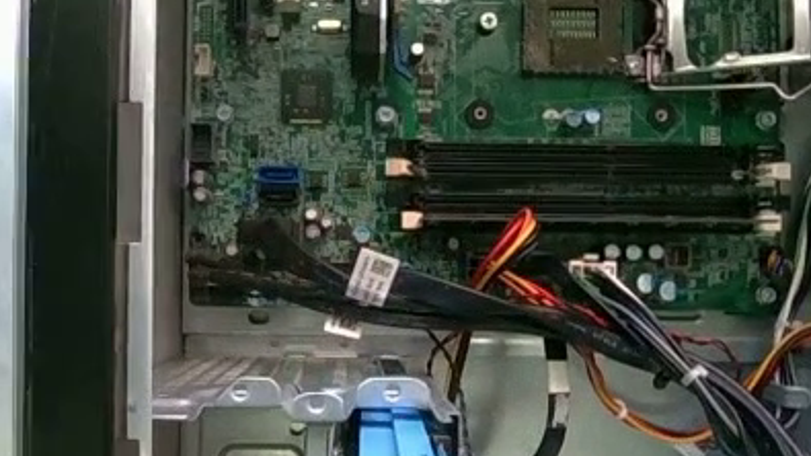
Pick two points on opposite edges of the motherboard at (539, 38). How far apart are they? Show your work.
Actual size ≈ 24.0 cm
Edges: (194, 38), (791, 38)
Size in the image = 791 - 194 = 597 px
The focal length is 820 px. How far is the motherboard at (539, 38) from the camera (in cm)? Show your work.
Depth = focal length × actual size / size in the image = 820 × 24.0 / 597 = 33.0 cm
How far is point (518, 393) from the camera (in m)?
0.350
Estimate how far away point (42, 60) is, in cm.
17.9
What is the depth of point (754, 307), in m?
0.334
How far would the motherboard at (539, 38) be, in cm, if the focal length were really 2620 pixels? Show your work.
Depth = focal length × actual size / size in the image = 2620 × 24.0 / 597 = 105.3 cm
